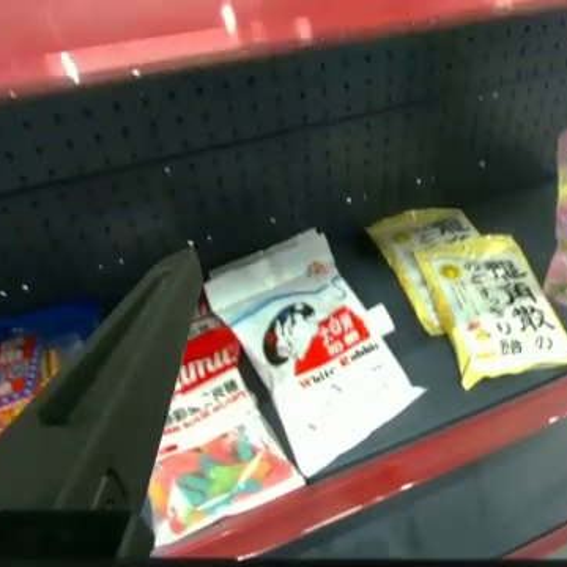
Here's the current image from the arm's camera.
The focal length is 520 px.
Input: What's the end-to-end length of the white snack bag seen at <285, 301> in cm?
Output: 21.3
Input: Can you estimate how wide the white snack bag seen at <285, 301> actually is in cm?
Output: 12.3
Input: distance from camera to the white snack bag seen at <285, 301> in cm?
Output: 53.1
